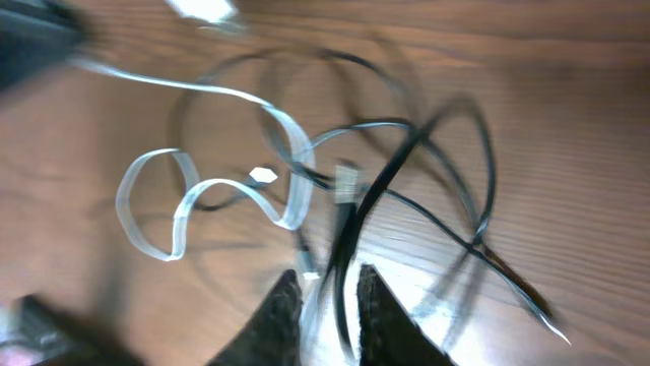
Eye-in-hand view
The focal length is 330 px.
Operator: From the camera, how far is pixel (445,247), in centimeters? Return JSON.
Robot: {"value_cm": 25.3}
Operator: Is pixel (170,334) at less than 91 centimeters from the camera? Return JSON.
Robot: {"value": true}
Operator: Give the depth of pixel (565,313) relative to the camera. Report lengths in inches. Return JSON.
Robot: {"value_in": 8.6}
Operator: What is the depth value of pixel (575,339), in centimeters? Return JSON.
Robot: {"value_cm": 21.5}
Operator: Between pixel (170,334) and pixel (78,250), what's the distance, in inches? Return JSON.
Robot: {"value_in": 8.4}
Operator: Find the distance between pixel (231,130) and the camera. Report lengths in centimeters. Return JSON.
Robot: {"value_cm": 35.1}
